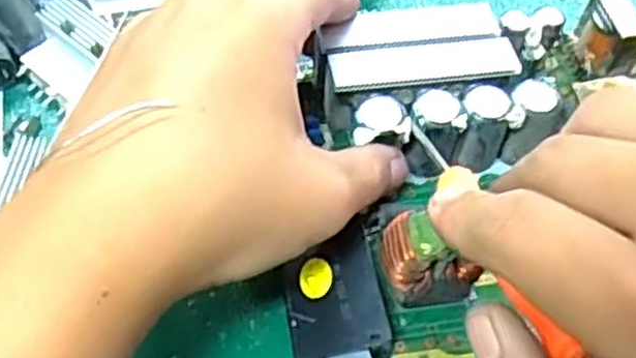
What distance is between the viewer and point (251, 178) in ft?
0.649

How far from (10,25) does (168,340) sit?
148mm

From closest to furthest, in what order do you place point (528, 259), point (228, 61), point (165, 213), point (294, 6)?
point (528, 259) < point (165, 213) < point (228, 61) < point (294, 6)

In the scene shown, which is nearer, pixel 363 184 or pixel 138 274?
pixel 138 274

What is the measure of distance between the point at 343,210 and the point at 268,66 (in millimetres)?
46

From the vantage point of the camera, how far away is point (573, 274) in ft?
0.487

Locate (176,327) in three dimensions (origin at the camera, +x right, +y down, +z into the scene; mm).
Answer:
(-47, 49, 253)

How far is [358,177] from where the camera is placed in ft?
0.745

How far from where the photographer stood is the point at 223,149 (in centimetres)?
19.5

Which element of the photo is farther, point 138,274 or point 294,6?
point 294,6

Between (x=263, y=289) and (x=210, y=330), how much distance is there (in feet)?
0.075

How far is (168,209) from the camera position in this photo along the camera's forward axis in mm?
182

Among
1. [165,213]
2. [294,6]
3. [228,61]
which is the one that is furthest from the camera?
[294,6]

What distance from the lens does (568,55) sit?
326 millimetres

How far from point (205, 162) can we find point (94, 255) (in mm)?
36

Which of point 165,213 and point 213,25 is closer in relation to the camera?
point 165,213

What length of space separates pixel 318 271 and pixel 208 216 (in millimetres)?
68

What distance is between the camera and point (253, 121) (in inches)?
7.98

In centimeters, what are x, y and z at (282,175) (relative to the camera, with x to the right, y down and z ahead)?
(-0.9, -0.1, 20.4)

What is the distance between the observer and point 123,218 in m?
0.176

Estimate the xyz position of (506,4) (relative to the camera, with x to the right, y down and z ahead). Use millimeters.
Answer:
(88, -82, 360)

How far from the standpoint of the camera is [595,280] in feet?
0.473

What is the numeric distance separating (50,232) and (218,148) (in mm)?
46
